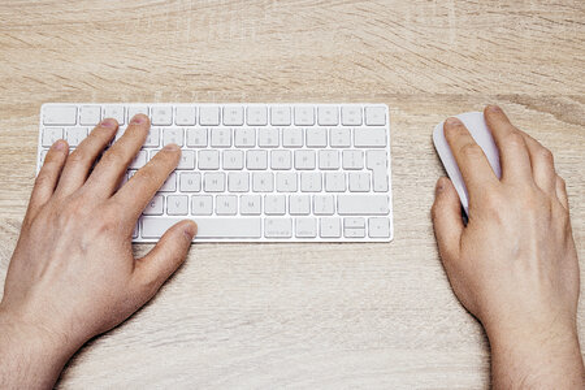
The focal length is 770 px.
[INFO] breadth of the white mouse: 5.2 cm
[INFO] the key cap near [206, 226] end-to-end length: 9.4 cm
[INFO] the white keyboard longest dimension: 28.2 cm
